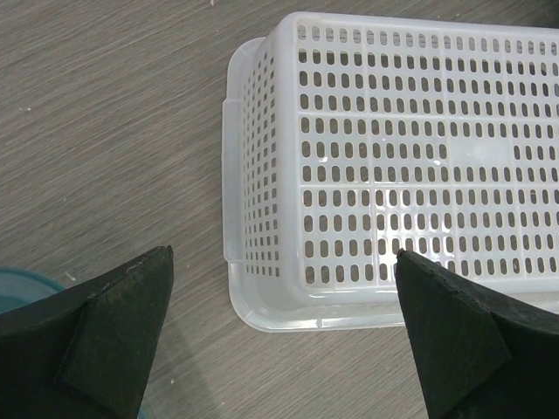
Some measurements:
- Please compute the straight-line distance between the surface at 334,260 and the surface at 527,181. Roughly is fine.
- 15 cm
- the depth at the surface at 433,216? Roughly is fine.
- 24 cm
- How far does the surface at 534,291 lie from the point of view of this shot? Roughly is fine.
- 25 cm
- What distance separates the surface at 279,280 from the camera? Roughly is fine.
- 24 cm
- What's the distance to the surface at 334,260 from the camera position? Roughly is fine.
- 23 cm
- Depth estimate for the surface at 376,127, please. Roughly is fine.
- 25 cm
